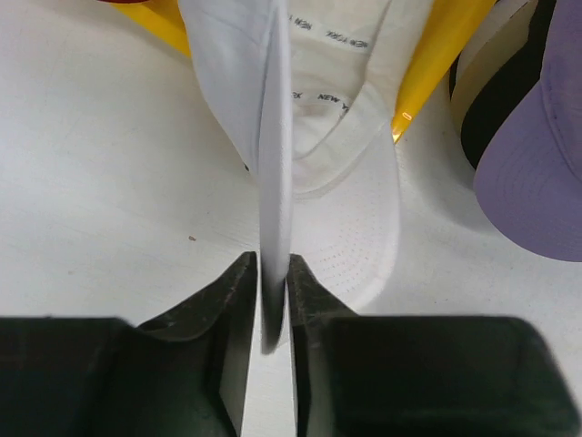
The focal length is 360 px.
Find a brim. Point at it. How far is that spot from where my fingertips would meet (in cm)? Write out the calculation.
Where the fingertips would meet: pixel (271, 262), depth ≈ 14.9 cm
Brim: pixel (528, 190), depth ≈ 23.3 cm
Ahead = object depth - fingertip depth = 23.3 - 14.9 = 8.4 cm
Right of the fingertips ≈ 16.7 cm
Down from the fingertips ≈ -3.7 cm
Straight-line distance = sqrt(ahead^2 + right^2 + down^2) = sqrt(8.4^2 + 16.7^2 + (-3.7)^2) = 19.1 cm
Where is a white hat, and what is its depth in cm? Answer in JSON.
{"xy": [322, 163], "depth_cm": 26.2}
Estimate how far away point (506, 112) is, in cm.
23.1
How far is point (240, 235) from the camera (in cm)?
33.7
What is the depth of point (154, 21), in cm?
23.0
